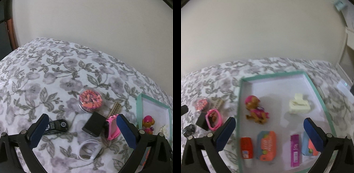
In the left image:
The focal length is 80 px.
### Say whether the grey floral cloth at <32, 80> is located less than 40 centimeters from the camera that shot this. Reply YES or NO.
YES

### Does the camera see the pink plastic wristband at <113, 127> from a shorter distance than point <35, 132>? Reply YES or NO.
NO

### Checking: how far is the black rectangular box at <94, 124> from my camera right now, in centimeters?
Around 16.9 centimeters

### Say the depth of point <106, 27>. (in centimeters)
Around 34.6 centimeters

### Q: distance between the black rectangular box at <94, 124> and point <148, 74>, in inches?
Around 17.4 inches

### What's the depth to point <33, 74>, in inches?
Around 10.6 inches

